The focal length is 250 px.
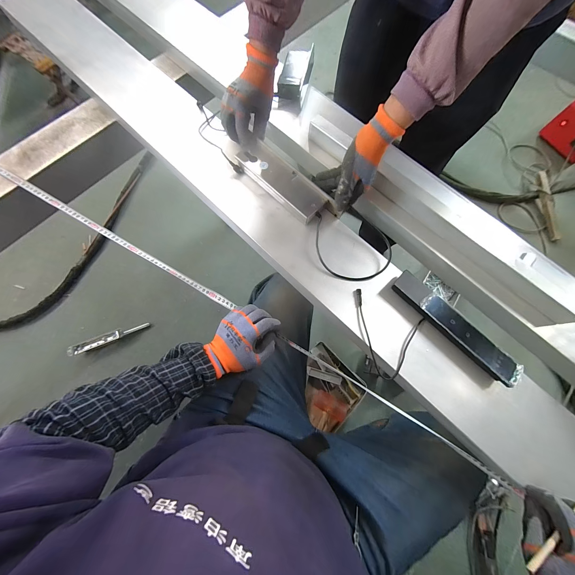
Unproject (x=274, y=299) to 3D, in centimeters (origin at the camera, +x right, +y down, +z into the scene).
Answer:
(-2.8, 2.6, 52.8)

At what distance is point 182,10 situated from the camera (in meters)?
0.645

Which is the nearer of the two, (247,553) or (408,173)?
(247,553)

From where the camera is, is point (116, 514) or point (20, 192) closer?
point (116, 514)

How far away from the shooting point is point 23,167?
549mm

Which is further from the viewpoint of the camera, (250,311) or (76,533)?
(250,311)

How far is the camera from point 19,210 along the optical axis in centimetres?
56.7

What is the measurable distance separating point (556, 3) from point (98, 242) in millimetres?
1438

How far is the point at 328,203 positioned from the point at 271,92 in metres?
0.229

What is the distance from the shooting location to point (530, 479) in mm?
375

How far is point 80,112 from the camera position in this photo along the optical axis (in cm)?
58.4

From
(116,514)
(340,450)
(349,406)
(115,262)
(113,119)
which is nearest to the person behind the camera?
(116,514)

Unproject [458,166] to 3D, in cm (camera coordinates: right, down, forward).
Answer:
(93.6, -66.1, 134.9)

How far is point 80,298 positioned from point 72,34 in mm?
834

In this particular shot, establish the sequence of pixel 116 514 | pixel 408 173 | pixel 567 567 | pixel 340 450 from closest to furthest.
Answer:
1. pixel 116 514
2. pixel 567 567
3. pixel 340 450
4. pixel 408 173

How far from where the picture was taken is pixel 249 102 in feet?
1.487

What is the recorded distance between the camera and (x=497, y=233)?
0.464m

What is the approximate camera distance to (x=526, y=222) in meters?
1.212

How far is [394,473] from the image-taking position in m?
0.433

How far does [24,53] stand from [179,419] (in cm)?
159.7

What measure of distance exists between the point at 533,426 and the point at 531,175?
1.393 m

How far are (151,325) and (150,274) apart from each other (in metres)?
0.222

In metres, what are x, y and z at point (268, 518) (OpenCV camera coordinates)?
(-0.019, 0.226, 0.242)
